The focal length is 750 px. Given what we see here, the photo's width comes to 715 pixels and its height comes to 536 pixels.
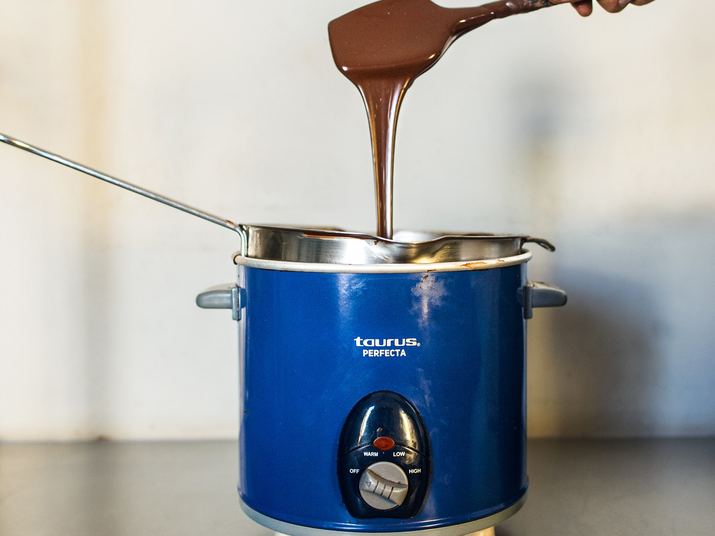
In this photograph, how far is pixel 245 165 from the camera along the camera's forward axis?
124 cm

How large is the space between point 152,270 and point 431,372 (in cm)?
67

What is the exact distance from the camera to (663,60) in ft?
4.05

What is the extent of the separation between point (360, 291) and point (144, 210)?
641 millimetres

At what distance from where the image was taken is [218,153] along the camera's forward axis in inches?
48.8

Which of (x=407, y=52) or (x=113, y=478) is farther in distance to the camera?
(x=113, y=478)

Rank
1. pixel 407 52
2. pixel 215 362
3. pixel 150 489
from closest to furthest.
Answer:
pixel 407 52 → pixel 150 489 → pixel 215 362

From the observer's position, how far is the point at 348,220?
124cm

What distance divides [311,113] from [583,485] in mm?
710

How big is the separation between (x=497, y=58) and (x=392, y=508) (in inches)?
31.0

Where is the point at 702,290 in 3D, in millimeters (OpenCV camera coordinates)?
(591, 38, 1275)

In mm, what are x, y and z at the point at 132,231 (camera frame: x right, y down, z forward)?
(-371, -61, 1250)

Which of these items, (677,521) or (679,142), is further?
(679,142)

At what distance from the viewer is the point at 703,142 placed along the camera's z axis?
1250 millimetres

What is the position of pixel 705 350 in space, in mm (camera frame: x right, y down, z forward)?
(596, 141, 1280)

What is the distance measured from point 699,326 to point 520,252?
62cm

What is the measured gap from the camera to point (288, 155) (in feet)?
4.06

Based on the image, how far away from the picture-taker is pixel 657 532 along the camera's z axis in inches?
36.4

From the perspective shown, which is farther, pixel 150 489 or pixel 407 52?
pixel 150 489

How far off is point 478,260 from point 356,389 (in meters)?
0.18

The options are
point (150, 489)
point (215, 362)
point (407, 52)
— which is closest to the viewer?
point (407, 52)

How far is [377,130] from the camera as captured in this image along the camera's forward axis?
0.90 m

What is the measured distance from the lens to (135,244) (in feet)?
4.11
